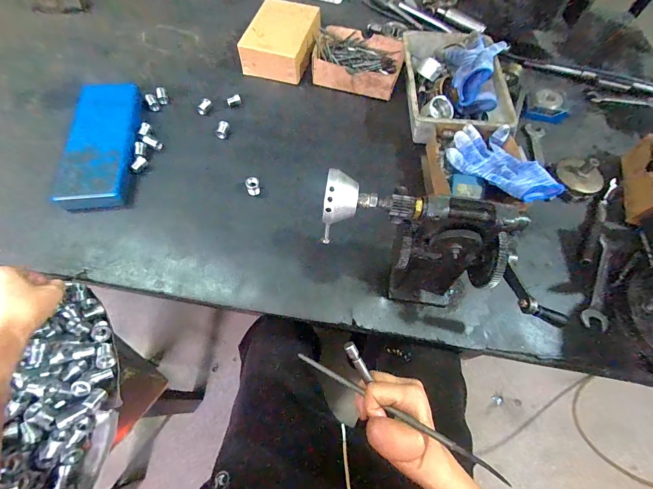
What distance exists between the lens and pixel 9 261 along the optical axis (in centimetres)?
41.4

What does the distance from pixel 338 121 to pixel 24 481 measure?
0.643 m

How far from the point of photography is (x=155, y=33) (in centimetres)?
66.5

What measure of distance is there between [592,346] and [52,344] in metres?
0.720

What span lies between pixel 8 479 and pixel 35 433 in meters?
0.043

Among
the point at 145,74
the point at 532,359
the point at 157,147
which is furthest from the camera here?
the point at 145,74

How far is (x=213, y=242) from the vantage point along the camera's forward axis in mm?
457

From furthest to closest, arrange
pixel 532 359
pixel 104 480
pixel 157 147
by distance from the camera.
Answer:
1. pixel 104 480
2. pixel 157 147
3. pixel 532 359

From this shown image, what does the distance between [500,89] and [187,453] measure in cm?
108.4

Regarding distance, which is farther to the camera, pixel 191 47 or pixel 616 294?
pixel 191 47

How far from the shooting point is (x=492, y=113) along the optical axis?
0.554m

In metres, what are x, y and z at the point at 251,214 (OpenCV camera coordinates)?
(-0.116, -0.047, 0.479)

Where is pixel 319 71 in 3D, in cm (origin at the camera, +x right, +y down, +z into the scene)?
(-1.3, -33.2, 59.1)

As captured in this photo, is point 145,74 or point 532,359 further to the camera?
point 145,74

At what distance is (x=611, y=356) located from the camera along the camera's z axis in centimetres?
41.9

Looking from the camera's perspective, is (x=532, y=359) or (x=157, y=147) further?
(x=157, y=147)

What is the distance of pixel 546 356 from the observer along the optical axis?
1.335 ft

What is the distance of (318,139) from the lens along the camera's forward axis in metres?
0.566

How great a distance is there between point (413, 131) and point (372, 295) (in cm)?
31.2

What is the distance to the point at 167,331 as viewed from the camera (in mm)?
919

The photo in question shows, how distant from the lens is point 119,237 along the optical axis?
449 mm

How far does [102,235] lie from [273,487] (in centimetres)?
42.2

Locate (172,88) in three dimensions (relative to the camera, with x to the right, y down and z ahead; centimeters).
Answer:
(-29.2, -29.7, 58.6)
